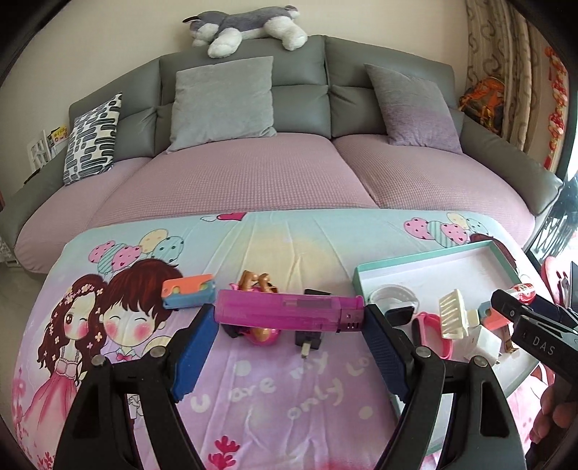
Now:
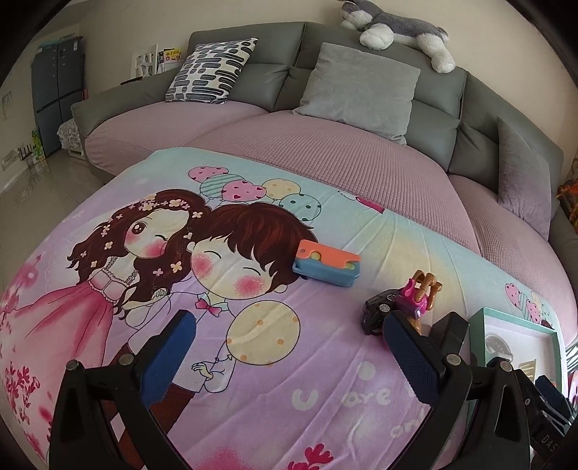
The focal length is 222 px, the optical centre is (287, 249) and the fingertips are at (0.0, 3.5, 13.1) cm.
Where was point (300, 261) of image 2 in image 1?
[166, 300]
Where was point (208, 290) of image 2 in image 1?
[121, 345]
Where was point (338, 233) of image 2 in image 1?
[200, 258]
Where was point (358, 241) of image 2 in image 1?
[217, 258]
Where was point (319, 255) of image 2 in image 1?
[179, 288]
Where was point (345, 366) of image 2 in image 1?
[223, 369]
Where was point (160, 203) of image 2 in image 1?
[76, 293]
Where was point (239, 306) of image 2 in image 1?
[140, 348]
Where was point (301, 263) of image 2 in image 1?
[167, 301]
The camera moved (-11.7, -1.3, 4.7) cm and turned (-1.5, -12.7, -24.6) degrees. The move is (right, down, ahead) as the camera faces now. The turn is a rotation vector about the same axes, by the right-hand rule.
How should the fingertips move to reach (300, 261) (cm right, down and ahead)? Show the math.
Match in image 1: (166, 300)
Lens distortion: too large to triangulate
Depth by eye ~ 21.9 cm
Right of the camera = (x - centre x) * depth / focal length = (300 - 287) * 21.9 / 222 = 1.3 cm
Down from the camera = (y - centre y) * depth / focal length = (261 - 249) * 21.9 / 222 = 1.2 cm
From the fingertips = (right, down, depth) - fingertips = (1.3, 1.2, 21.9) - (0.0, 3.5, 13.1) = (1.3, -2.3, 8.8) cm
Between the fingers? no
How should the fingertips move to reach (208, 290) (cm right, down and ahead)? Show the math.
Match in image 1: (121, 345)
Lens distortion: too large to triangulate
Depth by eye ~ 20.6 cm
Right of the camera ~ -7.7 cm
Down from the camera ~ 4.0 cm
From the fingertips = (right, down, depth) - fingertips = (-7.7, 4.0, 20.6) - (0.0, 3.5, 13.1) = (-7.7, 0.5, 7.5) cm
Between the fingers? no
